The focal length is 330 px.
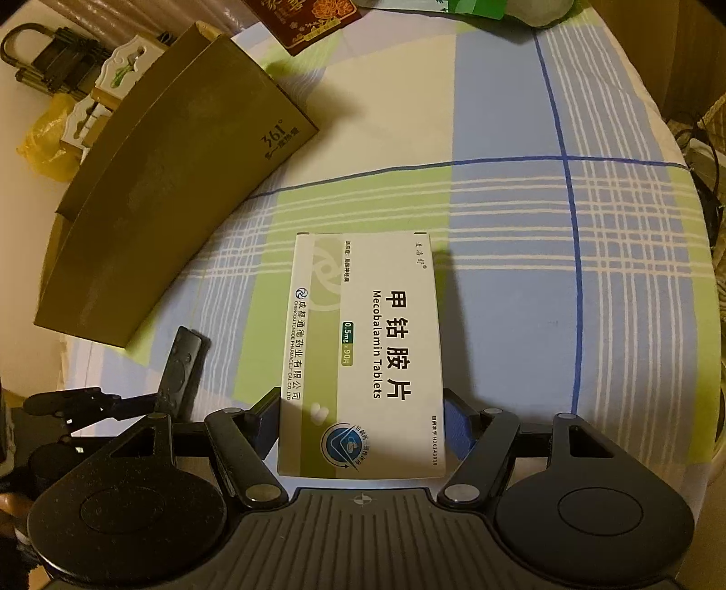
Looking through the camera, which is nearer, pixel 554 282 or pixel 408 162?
pixel 554 282

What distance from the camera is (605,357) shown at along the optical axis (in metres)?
0.14

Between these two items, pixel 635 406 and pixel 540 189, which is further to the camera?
pixel 540 189

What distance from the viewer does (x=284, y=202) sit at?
26.4 centimetres

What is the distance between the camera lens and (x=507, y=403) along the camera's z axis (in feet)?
0.51

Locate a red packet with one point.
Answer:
[303, 18]

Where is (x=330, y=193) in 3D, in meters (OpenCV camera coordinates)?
(-0.023, -0.091, 0.243)

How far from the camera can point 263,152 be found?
257 millimetres

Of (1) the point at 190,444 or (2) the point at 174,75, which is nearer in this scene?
(1) the point at 190,444

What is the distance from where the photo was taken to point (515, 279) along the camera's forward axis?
6.60 inches

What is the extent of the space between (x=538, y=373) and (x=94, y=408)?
328 millimetres

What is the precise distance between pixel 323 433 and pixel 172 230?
24.5cm

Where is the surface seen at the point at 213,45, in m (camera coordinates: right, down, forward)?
(-0.102, -0.184, 0.160)

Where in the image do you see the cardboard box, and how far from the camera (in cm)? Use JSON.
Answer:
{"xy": [172, 190], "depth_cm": 23.7}

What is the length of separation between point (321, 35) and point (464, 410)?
0.44 metres

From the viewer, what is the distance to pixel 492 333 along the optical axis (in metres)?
0.17

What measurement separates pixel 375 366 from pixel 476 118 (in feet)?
0.62

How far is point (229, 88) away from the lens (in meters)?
0.20

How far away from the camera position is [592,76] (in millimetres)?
163

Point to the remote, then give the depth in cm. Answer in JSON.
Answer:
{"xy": [181, 366], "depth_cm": 25.5}
